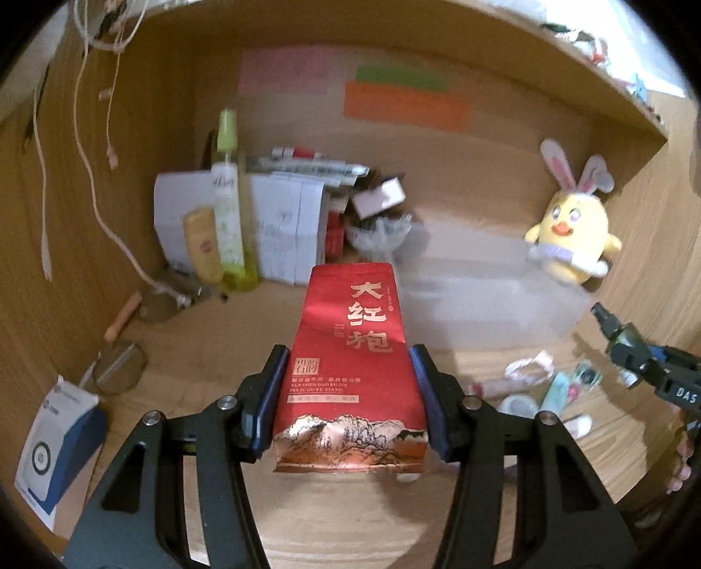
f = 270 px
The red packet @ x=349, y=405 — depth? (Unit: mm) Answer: Roughly 84 millimetres.
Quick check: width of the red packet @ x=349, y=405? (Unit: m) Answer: Around 0.049 metres across.
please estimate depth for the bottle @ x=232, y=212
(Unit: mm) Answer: It's 269 millimetres away.
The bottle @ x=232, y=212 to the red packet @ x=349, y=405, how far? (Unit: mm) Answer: Best guess: 255 millimetres.
